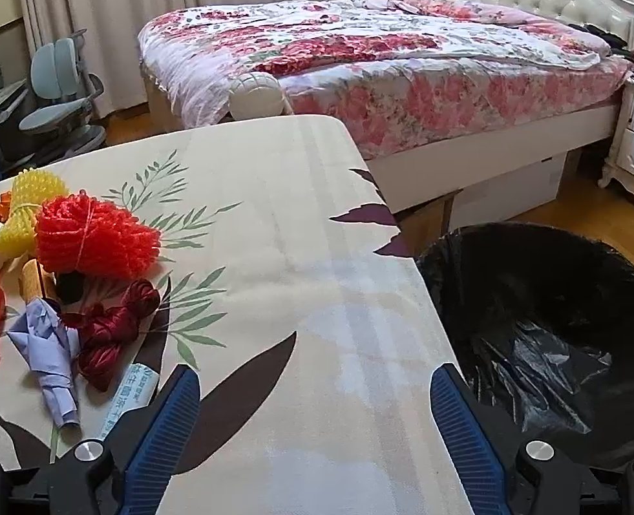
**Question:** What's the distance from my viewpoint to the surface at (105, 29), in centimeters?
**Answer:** around 213.8 cm

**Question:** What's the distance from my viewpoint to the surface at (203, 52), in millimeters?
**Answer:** around 892 mm

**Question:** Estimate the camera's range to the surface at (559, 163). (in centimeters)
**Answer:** around 131.4 cm

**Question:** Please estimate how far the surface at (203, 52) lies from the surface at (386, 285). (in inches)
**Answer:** around 36.0 in

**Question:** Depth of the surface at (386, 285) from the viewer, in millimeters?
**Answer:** around 230 mm

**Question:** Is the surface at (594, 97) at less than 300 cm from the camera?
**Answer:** yes

